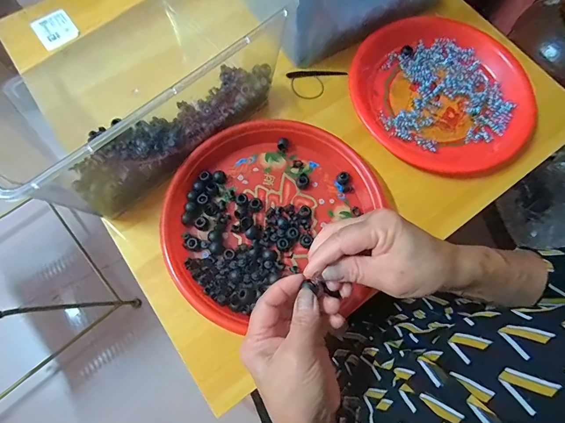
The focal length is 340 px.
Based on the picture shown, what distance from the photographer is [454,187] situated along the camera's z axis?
1.357 ft

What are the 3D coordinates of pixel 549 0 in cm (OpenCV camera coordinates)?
(67.0, -53.1, 84.1)

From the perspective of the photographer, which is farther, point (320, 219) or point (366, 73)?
point (366, 73)

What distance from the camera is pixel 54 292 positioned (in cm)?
85.2

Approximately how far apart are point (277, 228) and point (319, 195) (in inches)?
2.63

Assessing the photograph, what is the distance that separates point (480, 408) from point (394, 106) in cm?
35.1

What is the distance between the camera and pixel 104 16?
48.1 centimetres

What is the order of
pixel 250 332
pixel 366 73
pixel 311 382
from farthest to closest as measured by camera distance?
pixel 366 73, pixel 250 332, pixel 311 382

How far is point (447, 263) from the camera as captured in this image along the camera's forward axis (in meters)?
0.253

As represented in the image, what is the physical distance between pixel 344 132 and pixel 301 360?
0.922ft

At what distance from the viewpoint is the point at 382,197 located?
372 millimetres

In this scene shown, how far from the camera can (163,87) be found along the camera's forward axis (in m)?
0.441

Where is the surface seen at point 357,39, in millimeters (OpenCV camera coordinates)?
(107, -246, 480)

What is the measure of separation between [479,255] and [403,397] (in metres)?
0.126

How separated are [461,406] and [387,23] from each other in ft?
1.532

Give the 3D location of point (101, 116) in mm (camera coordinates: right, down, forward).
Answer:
(-228, -120, 422)

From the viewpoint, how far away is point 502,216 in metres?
0.903

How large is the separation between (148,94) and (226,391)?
1.197 feet

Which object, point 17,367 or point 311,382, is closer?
point 311,382

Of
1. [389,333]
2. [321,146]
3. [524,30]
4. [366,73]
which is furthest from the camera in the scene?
[524,30]

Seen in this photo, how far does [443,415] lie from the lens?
8.19 inches

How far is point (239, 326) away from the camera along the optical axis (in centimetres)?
32.7

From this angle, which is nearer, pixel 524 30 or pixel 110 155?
pixel 110 155
